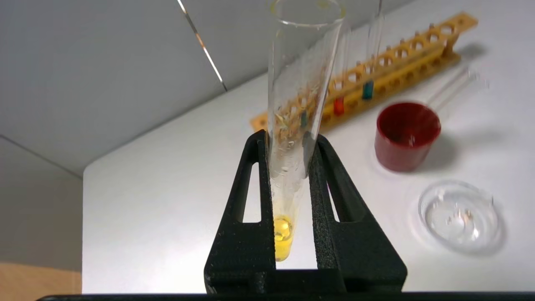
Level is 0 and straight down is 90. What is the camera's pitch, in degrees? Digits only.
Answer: 56
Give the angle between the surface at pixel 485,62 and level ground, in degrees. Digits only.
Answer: 0
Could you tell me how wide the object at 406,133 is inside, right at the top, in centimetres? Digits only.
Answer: 7.4
